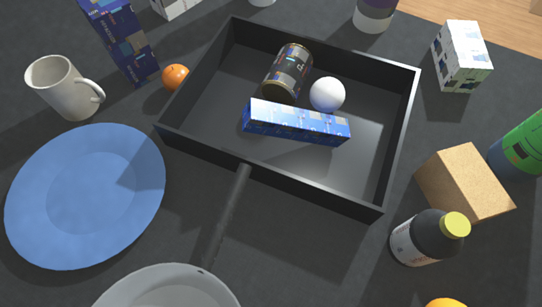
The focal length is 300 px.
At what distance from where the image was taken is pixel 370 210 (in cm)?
45.2

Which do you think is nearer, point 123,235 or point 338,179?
point 123,235

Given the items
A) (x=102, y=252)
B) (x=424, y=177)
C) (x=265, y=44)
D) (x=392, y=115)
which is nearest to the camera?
(x=102, y=252)

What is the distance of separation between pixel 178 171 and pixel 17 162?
0.300m

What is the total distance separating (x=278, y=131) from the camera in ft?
1.619

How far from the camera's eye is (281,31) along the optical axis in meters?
0.613

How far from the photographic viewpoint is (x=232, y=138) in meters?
0.579

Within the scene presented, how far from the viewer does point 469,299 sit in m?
0.455

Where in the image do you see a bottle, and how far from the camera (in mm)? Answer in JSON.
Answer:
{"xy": [428, 238], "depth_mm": 381}

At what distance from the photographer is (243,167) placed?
47.2 cm

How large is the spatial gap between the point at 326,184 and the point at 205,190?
0.711 feet

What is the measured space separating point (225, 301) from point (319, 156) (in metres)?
0.290

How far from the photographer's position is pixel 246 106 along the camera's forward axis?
48.6cm

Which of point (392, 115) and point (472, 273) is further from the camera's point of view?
point (392, 115)

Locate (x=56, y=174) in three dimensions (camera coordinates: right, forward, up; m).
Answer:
(-0.387, 0.541, -0.039)

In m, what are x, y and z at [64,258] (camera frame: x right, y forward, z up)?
(-0.321, 0.466, -0.162)

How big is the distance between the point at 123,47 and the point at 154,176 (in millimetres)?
244

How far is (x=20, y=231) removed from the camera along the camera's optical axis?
1.590 ft

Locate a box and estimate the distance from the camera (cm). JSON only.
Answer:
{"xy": [463, 184], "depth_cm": 44.4}
